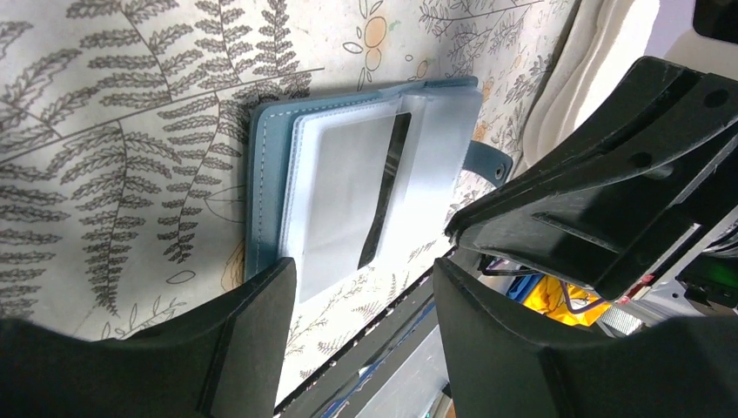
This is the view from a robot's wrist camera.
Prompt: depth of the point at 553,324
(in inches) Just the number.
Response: 3.2

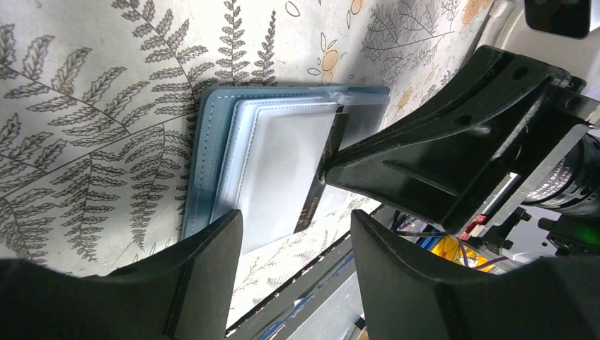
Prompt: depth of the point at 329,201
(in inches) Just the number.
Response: 8.9

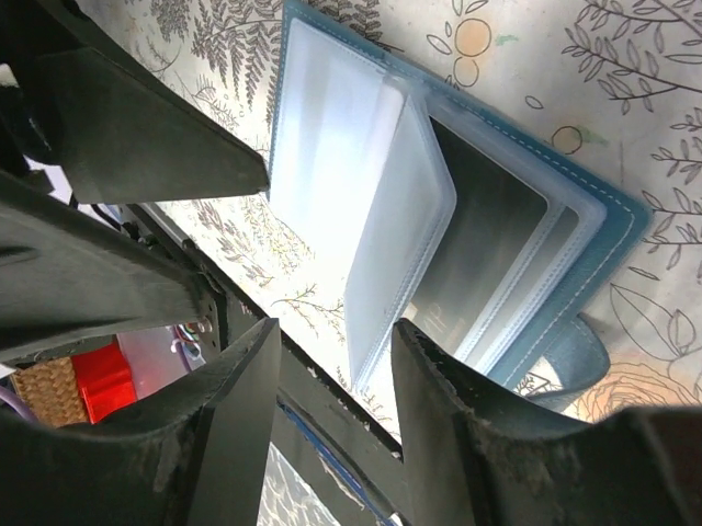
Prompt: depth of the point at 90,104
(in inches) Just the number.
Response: 5.9

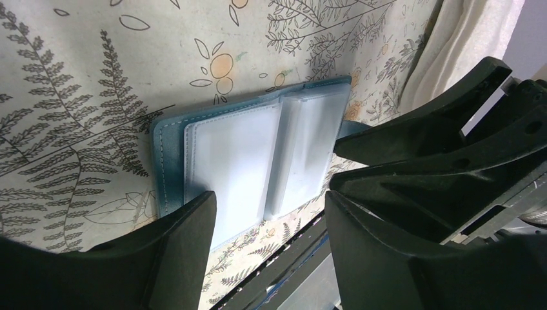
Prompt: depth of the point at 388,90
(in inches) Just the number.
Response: 11.5

